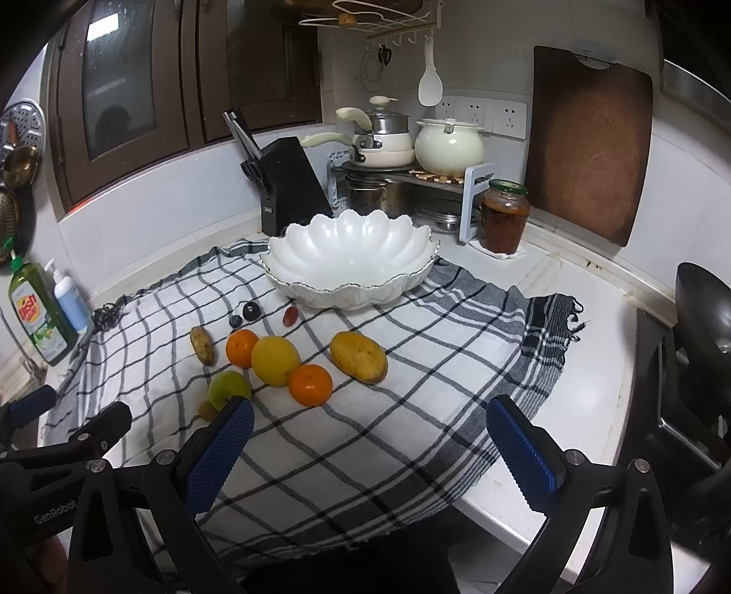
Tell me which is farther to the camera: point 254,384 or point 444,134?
point 444,134

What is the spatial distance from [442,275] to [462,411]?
0.26 metres

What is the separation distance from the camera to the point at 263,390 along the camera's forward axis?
0.31 metres

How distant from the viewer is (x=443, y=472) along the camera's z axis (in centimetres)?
22.6

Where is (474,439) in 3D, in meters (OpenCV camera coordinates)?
(0.104, 0.125, 0.247)

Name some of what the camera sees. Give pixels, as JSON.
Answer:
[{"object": "dark wok", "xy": [704, 311]}]

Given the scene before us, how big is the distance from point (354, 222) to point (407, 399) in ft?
1.27

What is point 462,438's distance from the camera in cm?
25.0

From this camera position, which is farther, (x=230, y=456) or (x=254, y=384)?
(x=254, y=384)

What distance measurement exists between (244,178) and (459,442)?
710 millimetres

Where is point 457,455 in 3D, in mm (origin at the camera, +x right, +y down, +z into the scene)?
(84, 135, 237)

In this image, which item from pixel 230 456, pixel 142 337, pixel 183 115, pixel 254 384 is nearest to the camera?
pixel 230 456

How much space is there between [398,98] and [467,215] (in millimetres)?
460

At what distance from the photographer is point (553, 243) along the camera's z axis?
0.55 metres

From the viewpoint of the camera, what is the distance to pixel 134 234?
0.46 metres

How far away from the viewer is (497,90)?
17.89 inches

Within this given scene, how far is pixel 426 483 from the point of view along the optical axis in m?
0.22

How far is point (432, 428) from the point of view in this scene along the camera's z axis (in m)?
0.26
